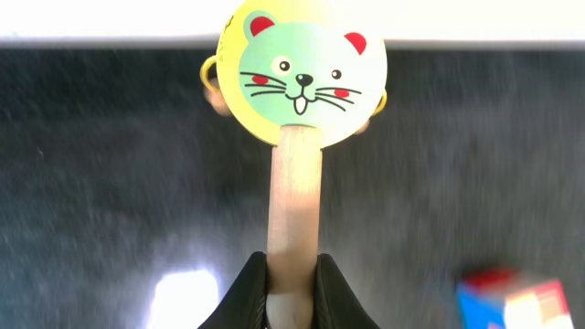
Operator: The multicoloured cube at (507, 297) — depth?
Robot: Roughly 23.3 centimeters.
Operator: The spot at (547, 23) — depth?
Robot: Roughly 31.3 centimeters.
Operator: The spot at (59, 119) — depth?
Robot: Roughly 22.2 centimeters.
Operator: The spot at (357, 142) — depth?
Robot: Roughly 26.4 centimeters.
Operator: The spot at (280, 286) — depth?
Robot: Roughly 8.1 centimeters.
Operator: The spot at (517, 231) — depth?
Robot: Roughly 28.5 centimeters.
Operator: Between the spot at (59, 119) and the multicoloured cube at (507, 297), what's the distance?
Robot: Close to 37.0 centimeters.
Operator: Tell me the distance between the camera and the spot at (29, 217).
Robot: Around 21.4 centimeters.
